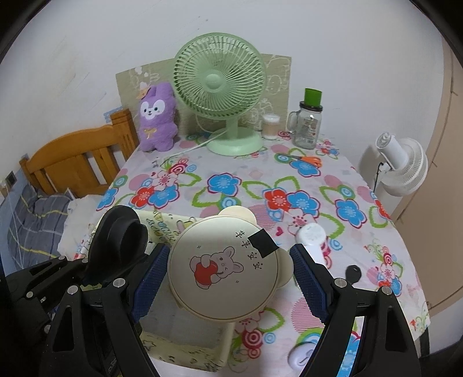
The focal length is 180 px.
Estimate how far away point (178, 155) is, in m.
0.504
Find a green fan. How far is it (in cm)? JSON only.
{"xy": [217, 81], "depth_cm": 30.9}
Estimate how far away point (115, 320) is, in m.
0.046
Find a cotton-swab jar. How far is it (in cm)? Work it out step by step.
Position in the image: (270, 126)
Edge pixels: (261, 126), (279, 127)
Apparent size = sqrt((279 - 261)^2 + (127 - 126)^2) = 18 px
Actual size: about 5.7 cm
Distance = focal length * actual size / apparent size = 180 * 5.7 / 18 = 57.0 cm
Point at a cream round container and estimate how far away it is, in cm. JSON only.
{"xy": [223, 270], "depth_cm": 10.6}
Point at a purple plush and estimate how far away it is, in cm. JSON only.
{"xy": [158, 116], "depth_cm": 46.5}
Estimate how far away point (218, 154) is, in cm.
49.2
